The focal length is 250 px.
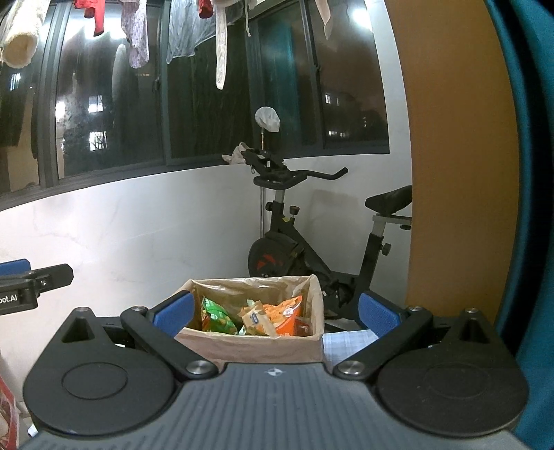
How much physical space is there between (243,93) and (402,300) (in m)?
1.85

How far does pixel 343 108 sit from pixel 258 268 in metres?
1.17

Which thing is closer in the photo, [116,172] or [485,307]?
[485,307]

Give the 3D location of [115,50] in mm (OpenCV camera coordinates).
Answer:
(-984, -1117, 1090)

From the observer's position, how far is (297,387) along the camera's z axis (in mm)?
50

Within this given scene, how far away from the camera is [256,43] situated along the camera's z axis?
176.6 cm

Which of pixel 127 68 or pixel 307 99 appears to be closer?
pixel 127 68

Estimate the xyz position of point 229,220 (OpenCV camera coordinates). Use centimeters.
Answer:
(-28.8, -5.7, 169.1)

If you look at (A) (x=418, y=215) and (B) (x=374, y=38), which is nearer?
(A) (x=418, y=215)

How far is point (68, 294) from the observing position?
965 millimetres

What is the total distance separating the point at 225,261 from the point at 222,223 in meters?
0.25

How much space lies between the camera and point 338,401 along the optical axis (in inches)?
1.76

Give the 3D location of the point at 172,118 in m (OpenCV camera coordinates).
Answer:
(-0.643, -0.706, 1.455)

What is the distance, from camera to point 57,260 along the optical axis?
933mm

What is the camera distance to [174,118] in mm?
1464

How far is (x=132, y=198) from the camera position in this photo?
4.008 ft

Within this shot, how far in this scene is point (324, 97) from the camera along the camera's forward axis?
5.078ft

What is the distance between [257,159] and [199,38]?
0.74 metres

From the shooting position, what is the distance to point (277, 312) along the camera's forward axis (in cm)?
47.4

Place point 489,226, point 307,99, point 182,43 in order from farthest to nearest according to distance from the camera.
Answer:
point 307,99 > point 182,43 > point 489,226

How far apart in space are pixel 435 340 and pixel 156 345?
9.2cm

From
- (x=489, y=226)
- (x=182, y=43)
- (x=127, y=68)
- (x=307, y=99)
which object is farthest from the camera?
(x=307, y=99)

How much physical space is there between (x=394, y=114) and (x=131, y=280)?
1.66 metres
